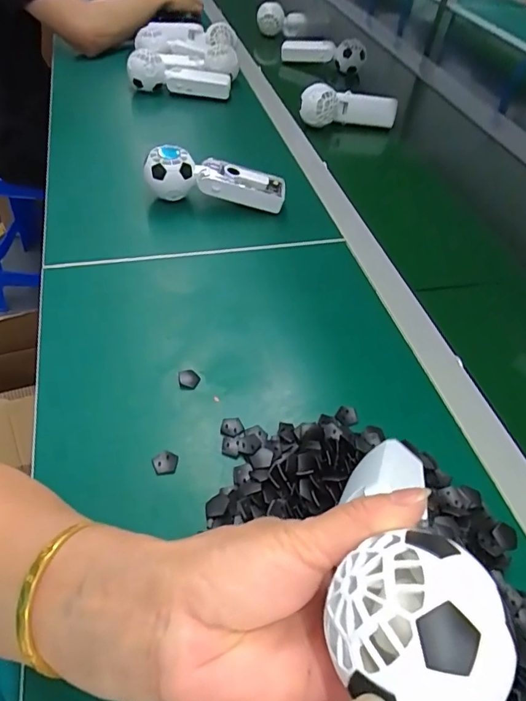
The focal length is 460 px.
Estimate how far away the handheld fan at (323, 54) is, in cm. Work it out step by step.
Edge pixels: (281, 58), (366, 56)
Real size ~ 18.0 cm
Size in the image = sqrt((366 - 281)**2 + (58 - 56)**2) = 85 px
Depth = focal length * real size / size in the image = 460 * 18.0 / 85 = 97.4 cm
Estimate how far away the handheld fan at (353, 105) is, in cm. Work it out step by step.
Edge pixels: (300, 105), (397, 106)
Real size ~ 16.3 cm
Size in the image = sqrt((397 - 300)**2 + (106 - 105)**2) = 97 px
Depth = focal length * real size / size in the image = 460 * 16.3 / 97 = 77.3 cm
